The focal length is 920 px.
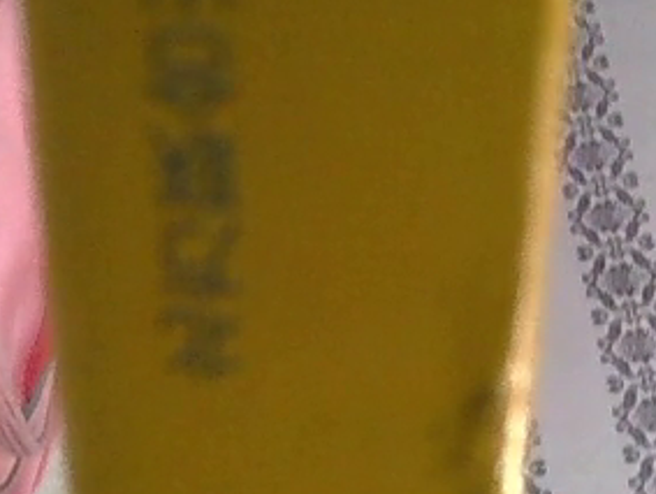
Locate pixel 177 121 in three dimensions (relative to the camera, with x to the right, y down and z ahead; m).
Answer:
(-0.008, -0.007, 0.048)

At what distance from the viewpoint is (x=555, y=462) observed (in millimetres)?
792

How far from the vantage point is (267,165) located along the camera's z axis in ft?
0.160

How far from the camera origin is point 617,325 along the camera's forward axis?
81.4cm

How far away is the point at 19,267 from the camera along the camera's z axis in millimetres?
390

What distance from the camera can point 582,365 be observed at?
0.810m

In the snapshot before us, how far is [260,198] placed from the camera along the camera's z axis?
1.94 inches

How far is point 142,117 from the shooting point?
0.156 feet

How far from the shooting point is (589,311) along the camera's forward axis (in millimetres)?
820

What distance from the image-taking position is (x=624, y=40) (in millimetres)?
877
